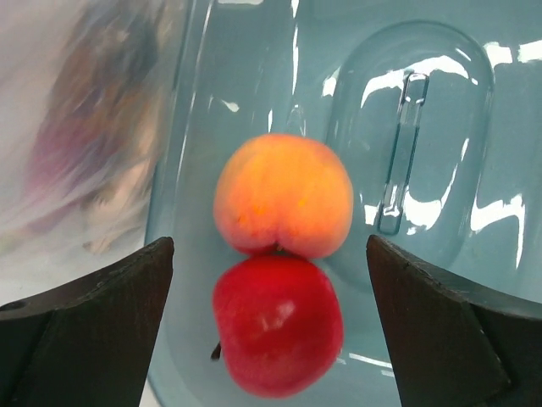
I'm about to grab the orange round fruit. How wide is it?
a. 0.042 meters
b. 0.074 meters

b

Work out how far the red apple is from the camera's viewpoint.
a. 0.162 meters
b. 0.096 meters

a

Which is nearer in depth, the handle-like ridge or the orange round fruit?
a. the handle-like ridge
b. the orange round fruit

b

